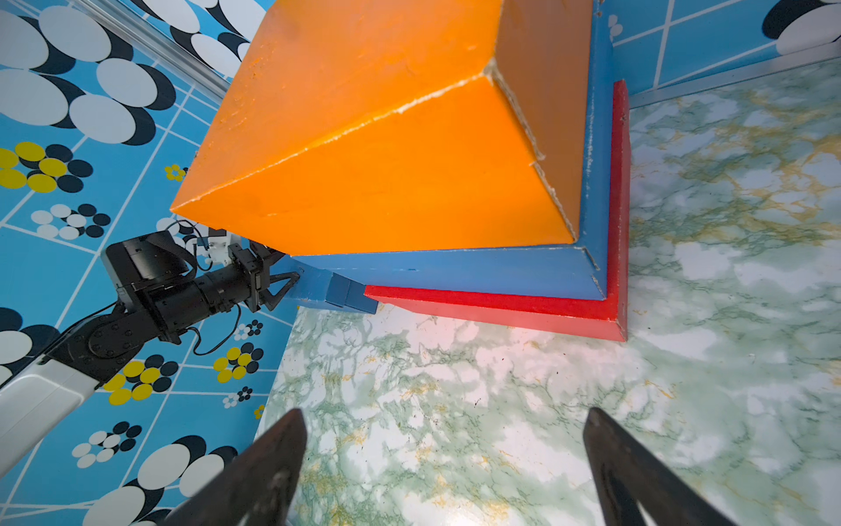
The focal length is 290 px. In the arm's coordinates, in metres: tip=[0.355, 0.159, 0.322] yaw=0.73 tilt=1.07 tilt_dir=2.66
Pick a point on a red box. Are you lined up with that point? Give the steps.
Red box: pixel (588, 318)
Where the gripper would land, going straight down: (589, 429)
Offset right in the image ~ 0.035 m
Offset up in the image ~ 0.079 m
Image right, in the arm's axes = (cos(yaw), sin(yaw)) = (cos(0.73), sin(0.73)) = (0.745, 0.667)
Image up, in the arm's axes = (-sin(yaw), cos(yaw)) = (-0.667, 0.745)
Move = offset right * image right + offset up * image up = 0.035 * (0.745, 0.667) + 0.079 * (-0.667, 0.745) = (-0.027, 0.082) m
Target = tip + move = (0.355, 0.159) + (-0.027, 0.082) = (0.328, 0.241) m
Length of the move = sqrt((-0.027)**2 + 0.082**2) = 0.086 m
Lined up (within 0.02 m)? 0.086 >= 0.02, so no
